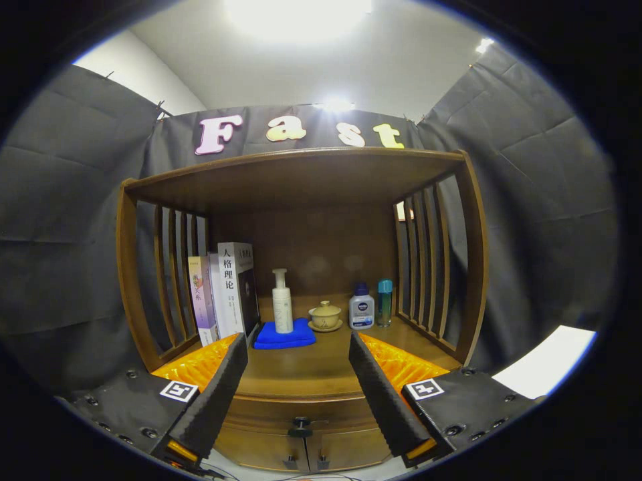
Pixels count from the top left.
- The dark-knobbed drawer at (301, 413) is how far from the camera?
Options: 8.8 inches | 12.9 inches | 6.0 inches | 4.0 inches
- 8.8 inches
- The white pump bottle at (282, 304) closer than the brown countertop at (306, 367)?
Options: Yes | No
- No
- Please tell me the depth of the blue folded cloth at (284, 341) as seen from the camera.
Options: 25.6 inches | 6.6 inches | 16.3 inches | 10.3 inches
- 16.3 inches
- How much more remote from the camera is the spot at (381, 312) than the spot at (262, 386)?
Options: 9.8 inches | 22.3 inches | 14.8 inches | 33.7 inches
- 9.8 inches
- What depth would a depth sensor at the camera report for the spot at (250, 127)?
Options: 48.5 inches | 204.0 inches | 126.4 inches | 78.3 inches
- 48.5 inches
- Give the 3D distance separating the brown countertop at (306, 367) and the white pump bottle at (282, 304).
Options: 7.2 inches | 14.0 inches
- 7.2 inches
